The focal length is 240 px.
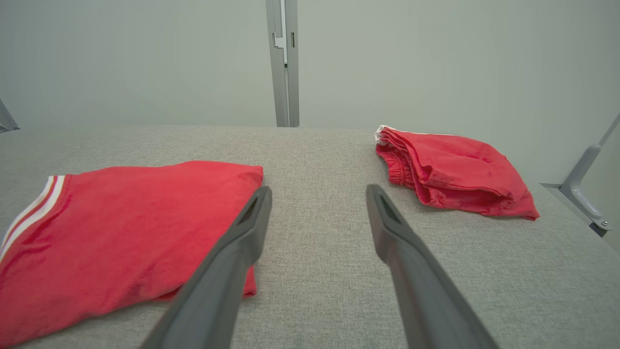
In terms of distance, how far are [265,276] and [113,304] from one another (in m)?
0.108

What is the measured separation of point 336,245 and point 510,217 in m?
0.207

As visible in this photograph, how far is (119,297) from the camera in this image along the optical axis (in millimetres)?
162

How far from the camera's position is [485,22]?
579mm

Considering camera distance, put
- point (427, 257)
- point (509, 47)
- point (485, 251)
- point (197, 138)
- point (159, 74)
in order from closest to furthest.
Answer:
point (427, 257) → point (485, 251) → point (197, 138) → point (509, 47) → point (159, 74)

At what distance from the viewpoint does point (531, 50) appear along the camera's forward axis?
1.975 ft

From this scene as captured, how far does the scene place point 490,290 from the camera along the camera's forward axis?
0.636 feet

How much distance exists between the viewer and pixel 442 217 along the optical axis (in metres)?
0.258

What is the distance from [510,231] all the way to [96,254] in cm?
38.5

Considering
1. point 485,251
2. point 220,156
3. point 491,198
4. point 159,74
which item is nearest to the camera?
point 485,251

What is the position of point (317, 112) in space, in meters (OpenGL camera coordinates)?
(0.029, 0.196, -0.754)

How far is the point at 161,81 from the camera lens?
0.713 meters

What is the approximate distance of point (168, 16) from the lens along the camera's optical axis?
61.4 cm

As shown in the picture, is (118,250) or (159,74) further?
(159,74)

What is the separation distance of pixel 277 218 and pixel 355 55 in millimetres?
574

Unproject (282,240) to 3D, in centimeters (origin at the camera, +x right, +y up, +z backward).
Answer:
(-2.5, -6.3, -22.8)

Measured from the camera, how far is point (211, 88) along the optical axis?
72.0 centimetres

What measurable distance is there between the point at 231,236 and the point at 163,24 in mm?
783

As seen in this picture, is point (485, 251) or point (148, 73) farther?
point (148, 73)

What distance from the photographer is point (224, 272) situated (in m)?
0.068

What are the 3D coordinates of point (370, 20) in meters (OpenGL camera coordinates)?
(0.161, 0.397, -0.602)

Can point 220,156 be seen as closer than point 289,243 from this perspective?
No

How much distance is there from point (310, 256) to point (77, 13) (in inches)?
36.01
